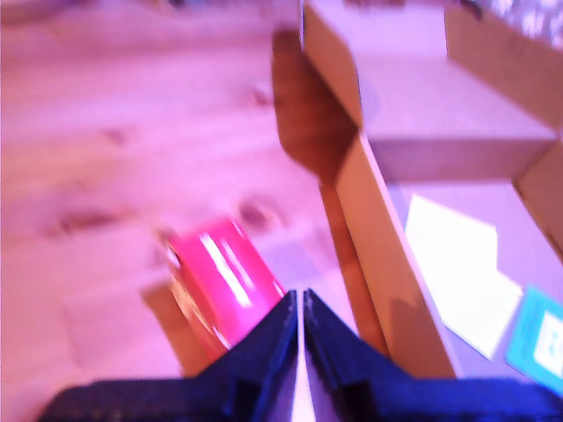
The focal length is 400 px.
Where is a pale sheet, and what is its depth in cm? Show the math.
Location: (461, 278)
Edge pixels: (439, 205), (497, 343)
Apparent size = √((497 - 439)² + (343 - 205)²) = 150 px
Real size ≈ 12.6 cm
Depth = focal length · real size / apparent size = 400 · 12.6 / 150 = 33.6 cm
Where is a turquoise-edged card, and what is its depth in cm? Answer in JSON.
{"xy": [540, 338], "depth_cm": 30.4}
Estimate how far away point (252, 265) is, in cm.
22.5
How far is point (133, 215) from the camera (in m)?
0.304
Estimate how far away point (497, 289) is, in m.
0.324
